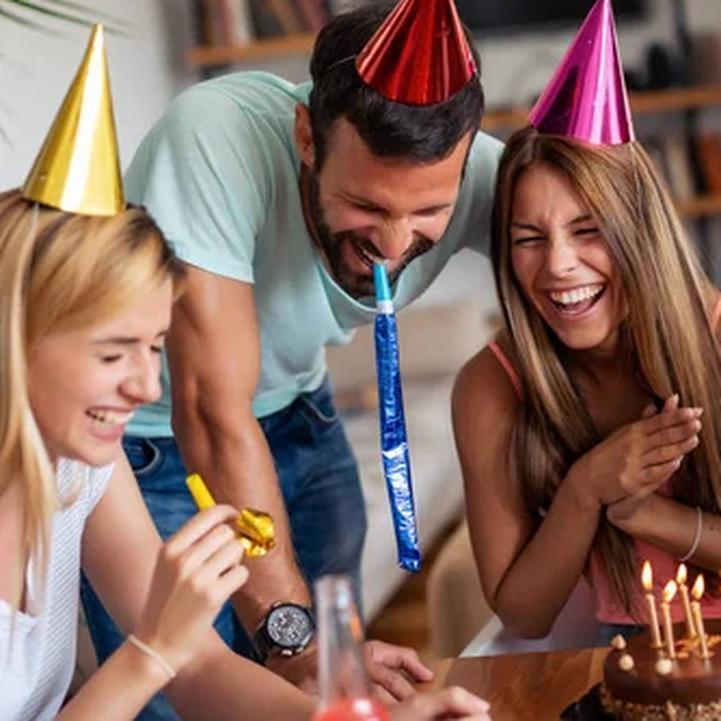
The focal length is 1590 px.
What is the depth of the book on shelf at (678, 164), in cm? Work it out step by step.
Edges: (669, 134), (687, 201)
Actual size ≈ 27.6 cm
Size in pixels = √((687 − 669)² + (201 − 134)²) = 69 px
Distance = focal length × actual size ÷ size in pixels = 1590 × 27.6 ÷ 69 = 636.0 cm
